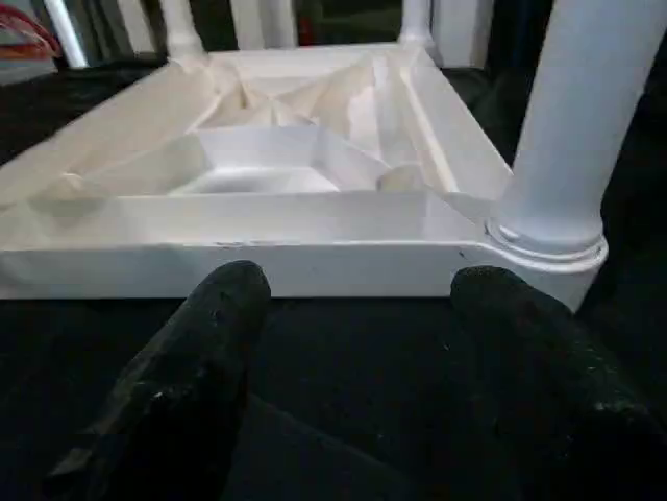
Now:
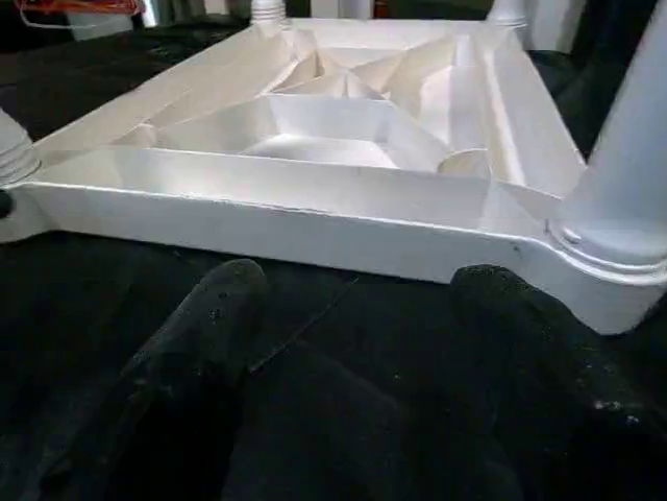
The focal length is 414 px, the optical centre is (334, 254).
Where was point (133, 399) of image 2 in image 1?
on the gripper
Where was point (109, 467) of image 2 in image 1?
on the gripper
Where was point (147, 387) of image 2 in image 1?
on the gripper
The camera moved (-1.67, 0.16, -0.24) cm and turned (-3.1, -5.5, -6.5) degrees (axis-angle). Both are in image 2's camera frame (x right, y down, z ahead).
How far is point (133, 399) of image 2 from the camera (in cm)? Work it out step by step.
Match in image 1: it moves with the camera, so can't triangulate
Estimated depth ~ 6.4 cm
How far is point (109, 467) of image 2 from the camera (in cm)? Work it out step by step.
Match in image 1: it moves with the camera, so can't triangulate
Estimated depth ~ 5.6 cm
